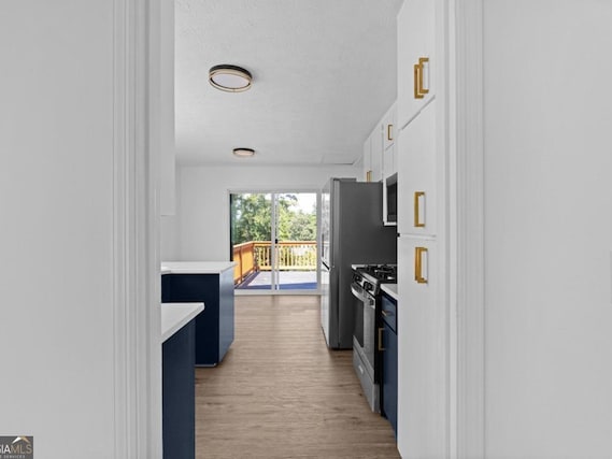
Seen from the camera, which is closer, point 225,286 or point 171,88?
point 171,88

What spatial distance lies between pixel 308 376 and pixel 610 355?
8.04ft

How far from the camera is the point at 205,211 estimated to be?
269 inches

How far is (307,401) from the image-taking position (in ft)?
8.62

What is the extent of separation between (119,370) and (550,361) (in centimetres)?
101

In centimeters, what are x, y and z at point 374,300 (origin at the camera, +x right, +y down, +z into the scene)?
(44, 45, 243)

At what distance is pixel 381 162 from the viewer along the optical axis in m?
3.91

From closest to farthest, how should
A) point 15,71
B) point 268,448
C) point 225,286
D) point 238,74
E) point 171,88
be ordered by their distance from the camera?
point 15,71
point 171,88
point 268,448
point 238,74
point 225,286

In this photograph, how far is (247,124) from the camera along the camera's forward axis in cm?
424

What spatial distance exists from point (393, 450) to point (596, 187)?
1729 mm

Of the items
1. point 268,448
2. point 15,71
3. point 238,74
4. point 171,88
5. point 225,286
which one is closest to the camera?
point 15,71

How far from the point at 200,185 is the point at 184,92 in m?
3.67

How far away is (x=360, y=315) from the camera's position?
3094mm

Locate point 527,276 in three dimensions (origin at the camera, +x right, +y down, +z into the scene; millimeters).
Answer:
(541, 116, 924)

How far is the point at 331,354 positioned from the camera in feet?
12.0

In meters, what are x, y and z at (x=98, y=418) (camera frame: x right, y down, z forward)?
(-0.46, 0.42, 0.85)

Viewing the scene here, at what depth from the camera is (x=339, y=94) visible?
326 centimetres

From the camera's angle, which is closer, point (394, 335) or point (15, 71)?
point (15, 71)

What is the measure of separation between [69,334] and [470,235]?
0.94m

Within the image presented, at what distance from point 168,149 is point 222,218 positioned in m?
5.77

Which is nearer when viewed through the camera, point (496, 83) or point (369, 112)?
point (496, 83)

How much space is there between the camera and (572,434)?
92 cm

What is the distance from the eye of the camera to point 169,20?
3.82ft
